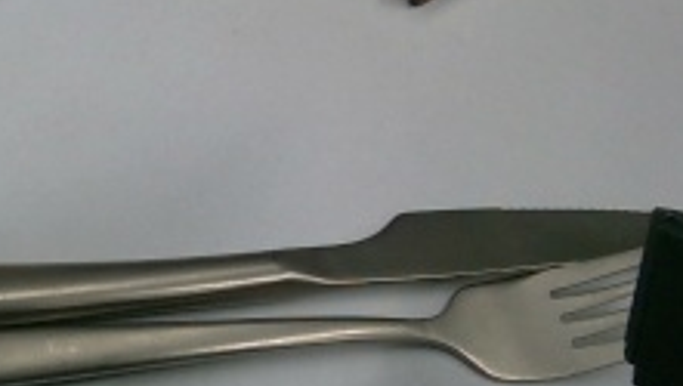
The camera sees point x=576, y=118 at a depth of 0.20 m.
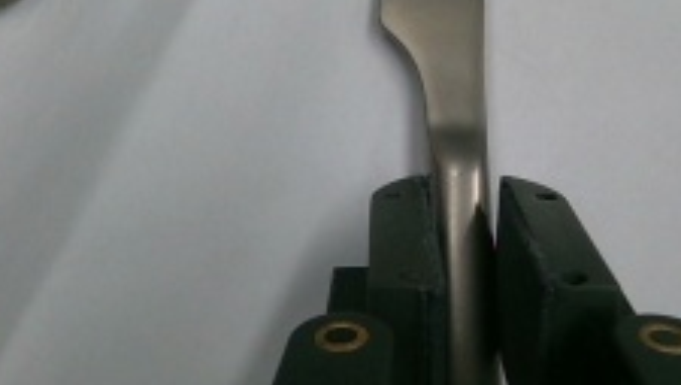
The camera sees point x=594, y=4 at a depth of 0.14 m.
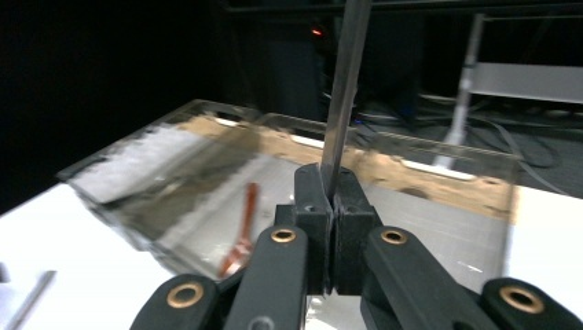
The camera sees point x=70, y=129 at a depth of 0.95 m.
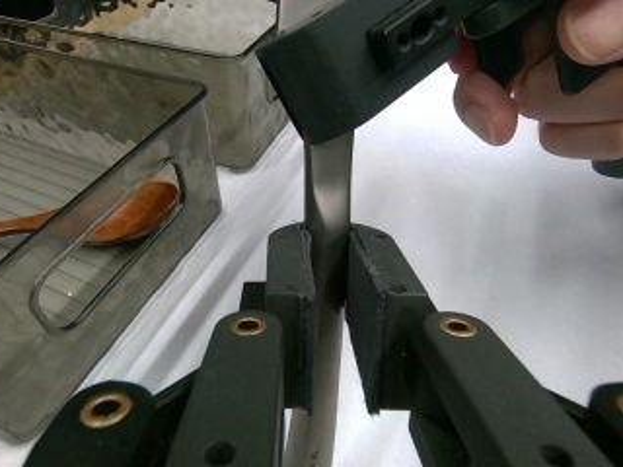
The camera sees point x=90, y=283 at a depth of 0.21 m.
